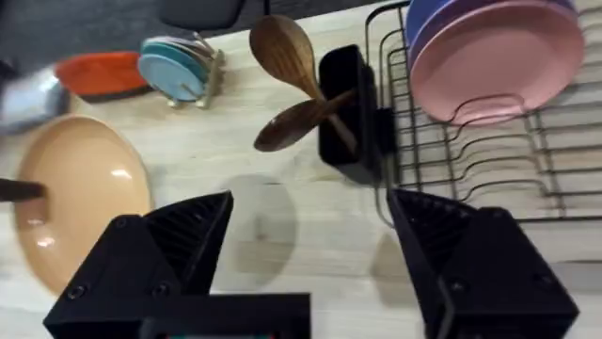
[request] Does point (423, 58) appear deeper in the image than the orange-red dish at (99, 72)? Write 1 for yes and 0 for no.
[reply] 0
